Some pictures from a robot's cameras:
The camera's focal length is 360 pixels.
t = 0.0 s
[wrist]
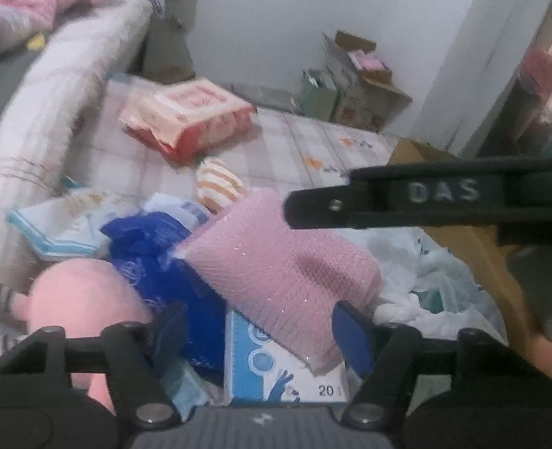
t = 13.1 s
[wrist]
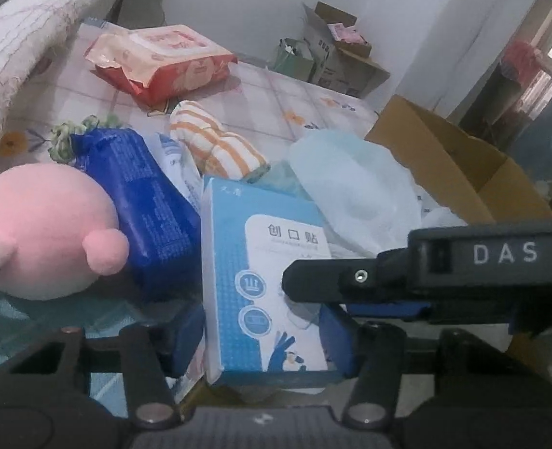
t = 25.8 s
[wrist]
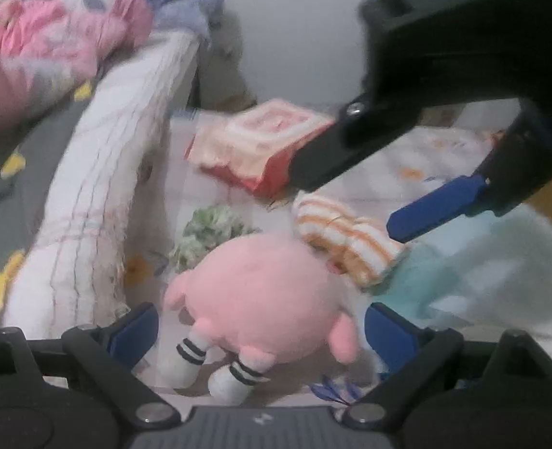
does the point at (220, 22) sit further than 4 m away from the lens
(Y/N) N.
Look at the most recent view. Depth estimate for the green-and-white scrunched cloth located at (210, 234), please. 0.300 m.
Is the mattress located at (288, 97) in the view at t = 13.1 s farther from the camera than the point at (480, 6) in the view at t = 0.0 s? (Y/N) N.
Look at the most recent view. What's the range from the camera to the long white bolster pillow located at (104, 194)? 0.266 m.
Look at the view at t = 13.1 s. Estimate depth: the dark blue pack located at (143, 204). 0.206 m.
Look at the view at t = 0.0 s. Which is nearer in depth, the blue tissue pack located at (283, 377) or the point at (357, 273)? The blue tissue pack located at (283, 377).
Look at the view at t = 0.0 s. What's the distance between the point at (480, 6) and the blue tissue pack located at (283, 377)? 1.781 m.
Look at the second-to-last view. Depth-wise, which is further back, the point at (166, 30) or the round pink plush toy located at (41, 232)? The point at (166, 30).
